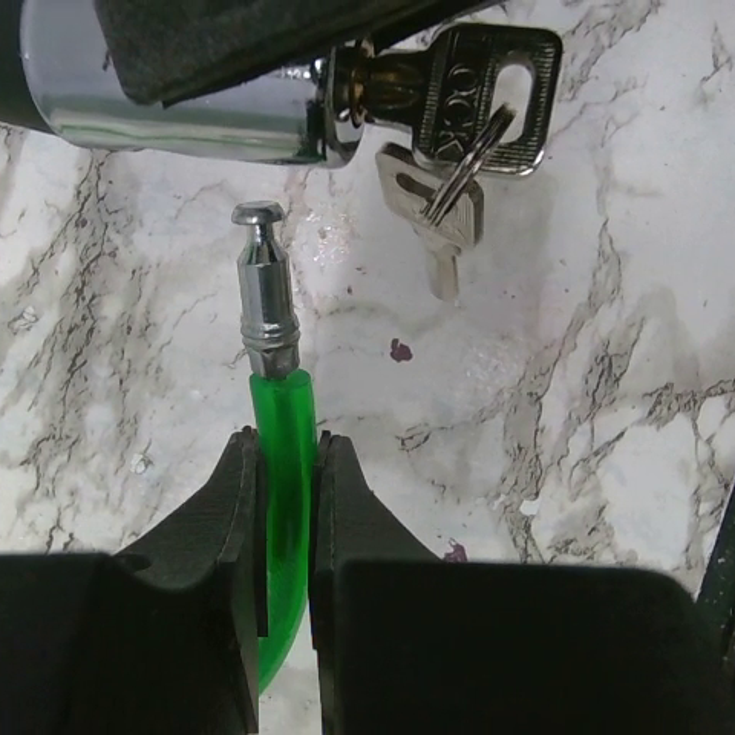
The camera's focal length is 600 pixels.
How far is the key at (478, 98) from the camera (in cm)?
7.1
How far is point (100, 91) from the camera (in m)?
0.07
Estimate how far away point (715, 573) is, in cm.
22.8
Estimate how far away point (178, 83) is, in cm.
6.3
